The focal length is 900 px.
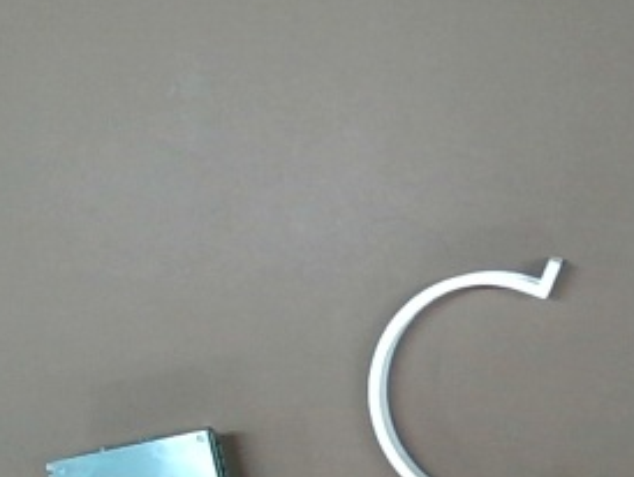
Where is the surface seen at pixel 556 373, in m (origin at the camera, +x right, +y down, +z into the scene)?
(0.161, 0.091, 0.589)

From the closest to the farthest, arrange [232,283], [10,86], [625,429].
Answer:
[625,429] < [232,283] < [10,86]

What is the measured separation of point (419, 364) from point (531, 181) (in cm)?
14.5

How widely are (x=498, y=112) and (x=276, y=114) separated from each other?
0.157 m

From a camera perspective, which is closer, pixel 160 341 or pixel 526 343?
pixel 526 343

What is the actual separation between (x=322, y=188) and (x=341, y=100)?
6.3 cm

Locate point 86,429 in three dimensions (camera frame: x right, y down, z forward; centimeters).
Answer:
(-17.5, 14.6, 68.6)

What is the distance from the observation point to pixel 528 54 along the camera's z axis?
1.976 feet

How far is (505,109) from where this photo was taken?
606 millimetres

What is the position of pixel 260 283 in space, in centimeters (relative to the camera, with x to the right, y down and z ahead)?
(-4.0, 3.3, 65.1)

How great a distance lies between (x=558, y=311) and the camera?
590 mm

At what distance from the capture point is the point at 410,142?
623mm

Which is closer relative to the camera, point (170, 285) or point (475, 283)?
point (475, 283)

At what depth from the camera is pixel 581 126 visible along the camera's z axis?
59.1cm

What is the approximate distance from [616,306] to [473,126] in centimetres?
15.4

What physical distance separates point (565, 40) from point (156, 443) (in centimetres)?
39.2

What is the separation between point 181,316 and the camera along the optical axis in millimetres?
667

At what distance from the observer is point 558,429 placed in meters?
0.587

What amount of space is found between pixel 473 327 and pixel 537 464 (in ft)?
0.335

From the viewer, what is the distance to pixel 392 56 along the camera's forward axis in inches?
24.77

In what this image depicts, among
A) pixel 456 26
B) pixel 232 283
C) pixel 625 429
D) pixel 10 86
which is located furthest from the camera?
pixel 10 86

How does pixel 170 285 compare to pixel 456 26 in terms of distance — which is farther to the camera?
pixel 170 285

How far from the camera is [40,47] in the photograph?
2.319 feet
